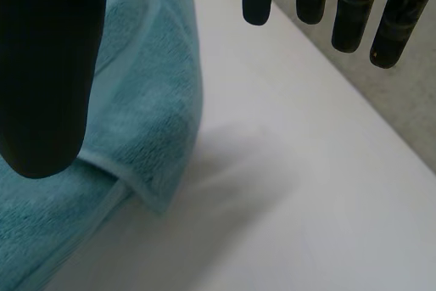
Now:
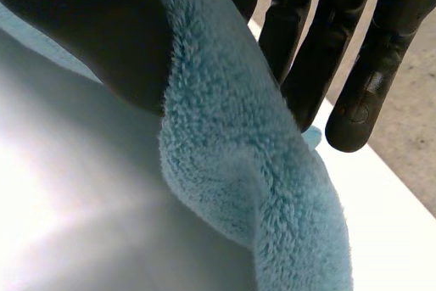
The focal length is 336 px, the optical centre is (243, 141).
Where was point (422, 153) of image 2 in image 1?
[394, 78]
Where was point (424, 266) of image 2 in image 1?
[390, 184]
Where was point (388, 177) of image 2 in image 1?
[360, 104]
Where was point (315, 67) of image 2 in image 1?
moved
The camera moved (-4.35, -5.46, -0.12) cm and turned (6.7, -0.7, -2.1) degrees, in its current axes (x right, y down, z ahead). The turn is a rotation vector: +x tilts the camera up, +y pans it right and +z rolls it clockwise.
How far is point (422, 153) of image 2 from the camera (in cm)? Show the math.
In image 1: (394, 78)
Lens distortion: small
Corrected for the turn = (394, 78) rotated by (-6.7, 0.7, 2.1) degrees = (398, 123)
Shift in y = 123 - 153 = -30 px
Pixels from centre = 123 - 141 = -18 px
Depth = (focal length * move down - pixels from centre * move ahead) / shift = (336 * (-5.46) - (-18) * (-0.12)) / (-30) = (-1834.56 - 2.16) / (-30) = -1836.72 / (-30) = 61.2 cm
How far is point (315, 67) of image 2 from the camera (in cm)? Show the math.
In image 1: it moved, so can't triangulate
Estimated depth: about 13.2 cm
